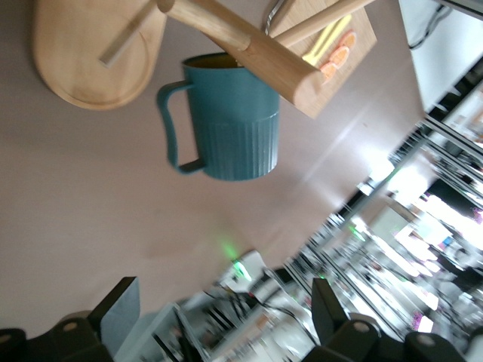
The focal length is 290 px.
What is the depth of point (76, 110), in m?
0.397
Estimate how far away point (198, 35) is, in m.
0.432
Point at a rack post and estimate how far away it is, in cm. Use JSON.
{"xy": [245, 51], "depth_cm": 18.5}
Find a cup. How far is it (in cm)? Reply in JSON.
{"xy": [232, 128], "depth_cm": 22.7}
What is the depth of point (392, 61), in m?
0.881
